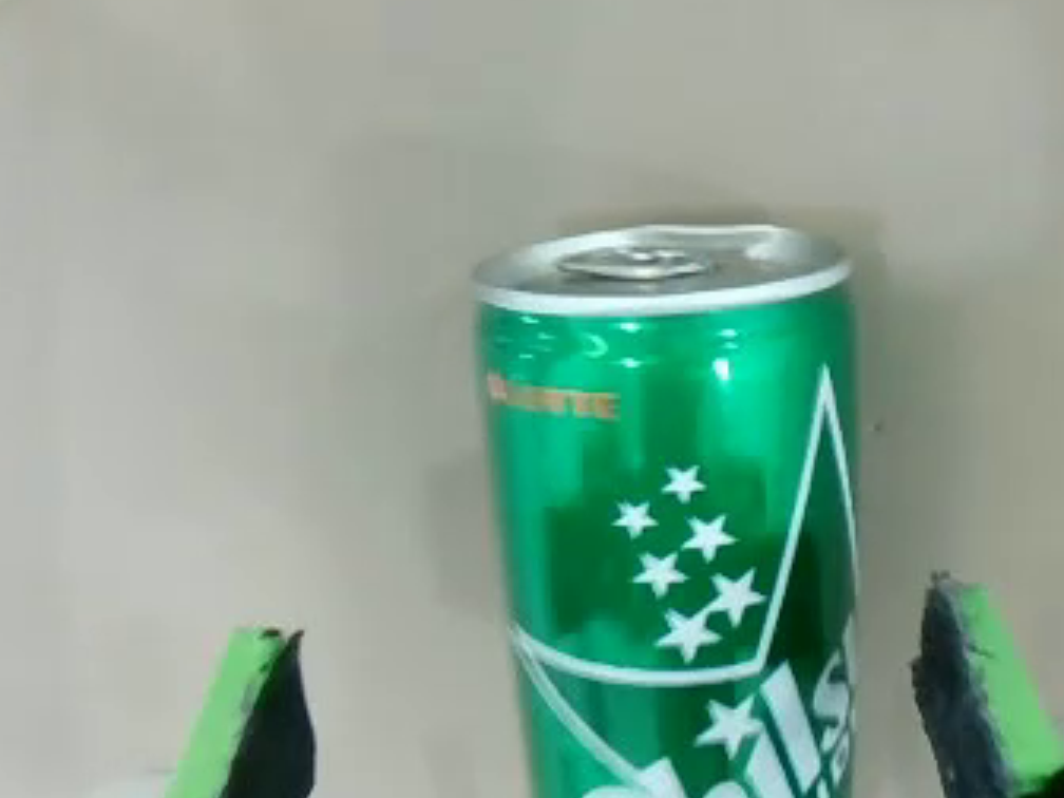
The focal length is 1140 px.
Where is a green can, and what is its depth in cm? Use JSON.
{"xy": [666, 384], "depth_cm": 14.0}
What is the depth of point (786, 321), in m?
0.14
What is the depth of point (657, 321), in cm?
13.9
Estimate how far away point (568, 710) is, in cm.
15.5
